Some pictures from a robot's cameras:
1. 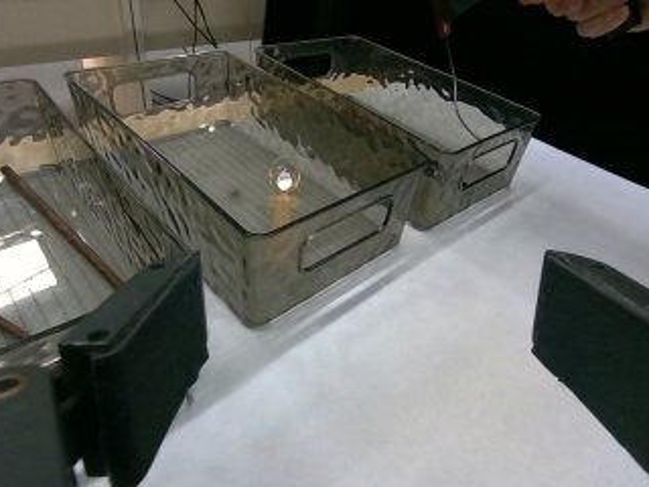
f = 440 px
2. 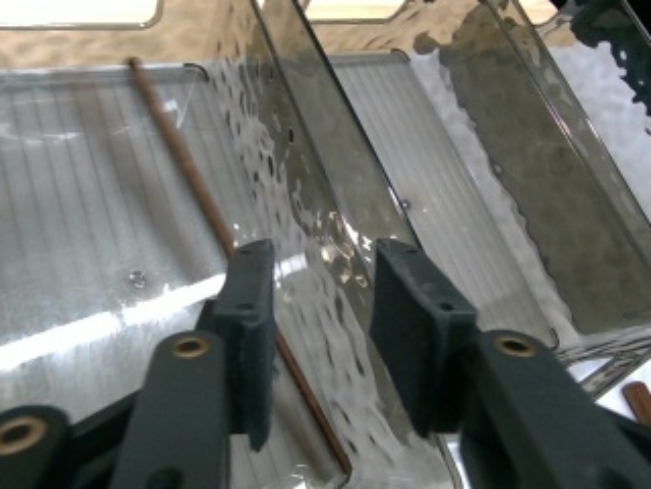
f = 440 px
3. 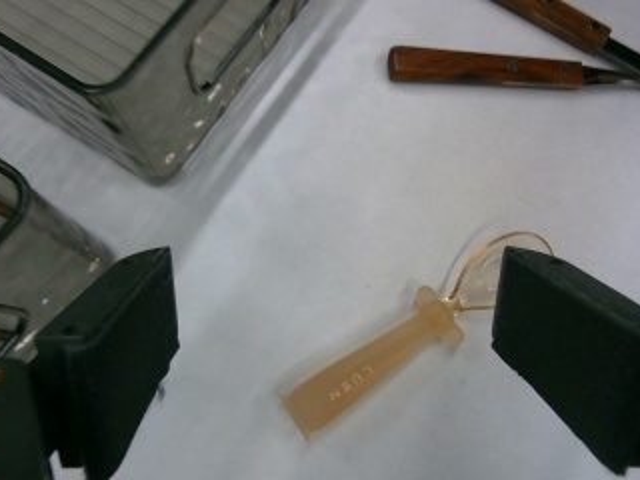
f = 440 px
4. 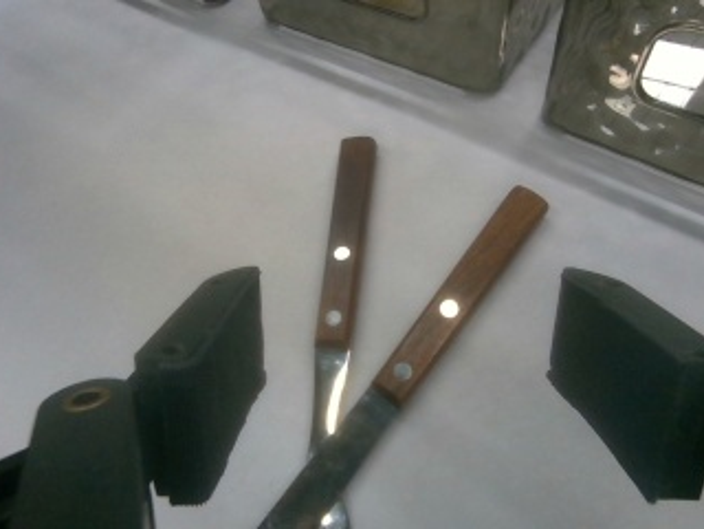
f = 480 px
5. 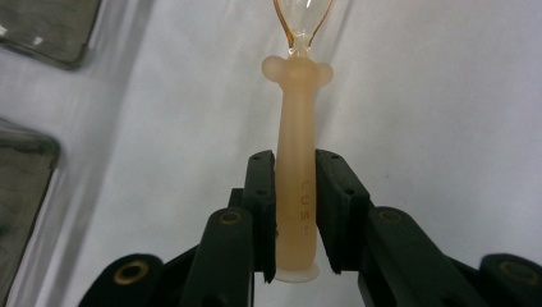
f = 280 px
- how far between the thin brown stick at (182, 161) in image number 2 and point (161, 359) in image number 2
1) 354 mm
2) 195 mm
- 2)
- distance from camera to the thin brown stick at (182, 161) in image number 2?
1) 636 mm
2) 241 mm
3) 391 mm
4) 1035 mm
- 2)
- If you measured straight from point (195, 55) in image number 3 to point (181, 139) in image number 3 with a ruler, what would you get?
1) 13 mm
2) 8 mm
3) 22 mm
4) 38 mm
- 4)
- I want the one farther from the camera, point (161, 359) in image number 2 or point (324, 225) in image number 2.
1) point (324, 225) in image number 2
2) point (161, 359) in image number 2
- 1)
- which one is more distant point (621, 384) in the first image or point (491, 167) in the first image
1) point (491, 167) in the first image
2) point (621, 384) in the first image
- 1)
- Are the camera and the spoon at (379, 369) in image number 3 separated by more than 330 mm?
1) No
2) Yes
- 1)
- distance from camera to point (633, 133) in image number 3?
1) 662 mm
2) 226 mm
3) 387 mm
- 2)
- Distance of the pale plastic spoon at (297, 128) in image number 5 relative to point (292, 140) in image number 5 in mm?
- 4 mm
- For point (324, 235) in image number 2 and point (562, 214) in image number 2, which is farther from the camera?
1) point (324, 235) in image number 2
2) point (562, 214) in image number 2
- 2)
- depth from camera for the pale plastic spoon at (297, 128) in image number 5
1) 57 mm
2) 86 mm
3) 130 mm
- 2)
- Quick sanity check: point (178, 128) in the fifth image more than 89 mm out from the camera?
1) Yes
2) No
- 1)
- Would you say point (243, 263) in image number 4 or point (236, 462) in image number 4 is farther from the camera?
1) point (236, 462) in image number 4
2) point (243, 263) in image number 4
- 2)
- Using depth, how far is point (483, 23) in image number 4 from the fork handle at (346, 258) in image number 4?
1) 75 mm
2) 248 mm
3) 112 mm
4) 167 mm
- 3)
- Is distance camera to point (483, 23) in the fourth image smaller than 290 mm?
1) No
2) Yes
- 2)
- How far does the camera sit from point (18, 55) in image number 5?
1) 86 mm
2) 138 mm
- 2)
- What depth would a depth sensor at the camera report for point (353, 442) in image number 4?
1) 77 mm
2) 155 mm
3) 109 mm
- 2)
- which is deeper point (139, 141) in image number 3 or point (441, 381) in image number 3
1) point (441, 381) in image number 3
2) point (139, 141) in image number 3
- 1)
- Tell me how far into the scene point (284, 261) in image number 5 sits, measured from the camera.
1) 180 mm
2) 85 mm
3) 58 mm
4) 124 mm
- 2)
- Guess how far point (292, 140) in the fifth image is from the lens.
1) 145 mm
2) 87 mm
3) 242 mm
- 2)
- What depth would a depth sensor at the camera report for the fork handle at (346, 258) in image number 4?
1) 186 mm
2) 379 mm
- 1)
